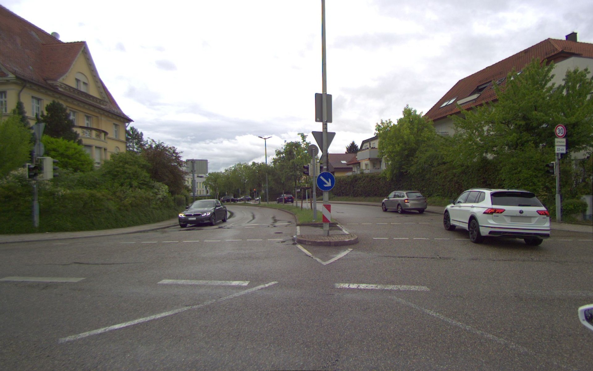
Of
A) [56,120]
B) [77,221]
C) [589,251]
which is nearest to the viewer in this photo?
[589,251]

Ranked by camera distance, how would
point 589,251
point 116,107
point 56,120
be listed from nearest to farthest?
point 589,251
point 56,120
point 116,107

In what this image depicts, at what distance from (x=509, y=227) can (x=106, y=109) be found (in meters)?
36.9

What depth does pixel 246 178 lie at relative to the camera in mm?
48657

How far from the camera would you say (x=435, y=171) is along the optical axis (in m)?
25.2

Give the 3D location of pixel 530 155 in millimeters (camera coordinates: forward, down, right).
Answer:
(15713, -1590, 11985)

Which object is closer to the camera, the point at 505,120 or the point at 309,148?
the point at 309,148

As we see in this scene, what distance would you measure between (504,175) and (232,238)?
15544mm

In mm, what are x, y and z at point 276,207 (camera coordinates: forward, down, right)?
(27501, 1750, -2035)

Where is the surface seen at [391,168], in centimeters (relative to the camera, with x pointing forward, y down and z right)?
(3130, -195, 959)

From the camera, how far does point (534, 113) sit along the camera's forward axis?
15530 millimetres

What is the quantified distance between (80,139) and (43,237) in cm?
1633

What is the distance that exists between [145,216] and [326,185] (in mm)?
13446

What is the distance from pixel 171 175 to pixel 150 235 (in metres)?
15.6

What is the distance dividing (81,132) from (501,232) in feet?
106

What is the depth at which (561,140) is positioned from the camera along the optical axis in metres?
14.1

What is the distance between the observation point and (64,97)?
27.1 m

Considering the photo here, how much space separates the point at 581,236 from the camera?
403 inches

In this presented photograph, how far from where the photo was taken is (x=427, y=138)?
1119 inches

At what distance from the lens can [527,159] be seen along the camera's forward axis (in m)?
16.3

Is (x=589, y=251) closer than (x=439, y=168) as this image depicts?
Yes

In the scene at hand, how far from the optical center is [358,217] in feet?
49.8

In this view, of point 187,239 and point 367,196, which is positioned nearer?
point 187,239
